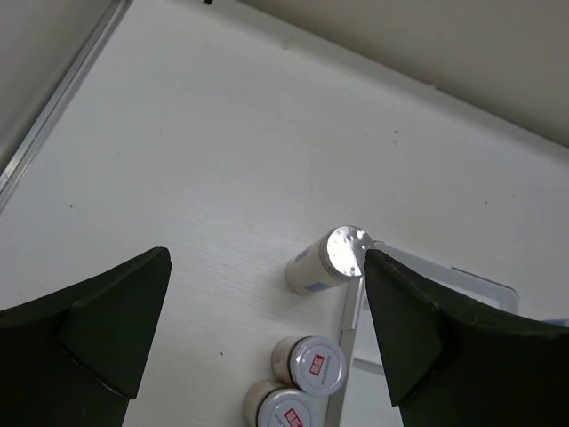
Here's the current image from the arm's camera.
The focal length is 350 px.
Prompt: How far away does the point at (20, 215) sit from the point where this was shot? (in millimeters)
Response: 428 millimeters

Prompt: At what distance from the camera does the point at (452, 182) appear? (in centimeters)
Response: 63.5 centimeters

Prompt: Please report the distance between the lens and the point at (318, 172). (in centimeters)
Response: 56.5 centimeters

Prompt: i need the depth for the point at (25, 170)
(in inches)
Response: 17.6 inches

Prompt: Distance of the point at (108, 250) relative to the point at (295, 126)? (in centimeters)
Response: 34.1 centimeters

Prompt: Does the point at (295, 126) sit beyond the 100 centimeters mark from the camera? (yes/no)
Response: no

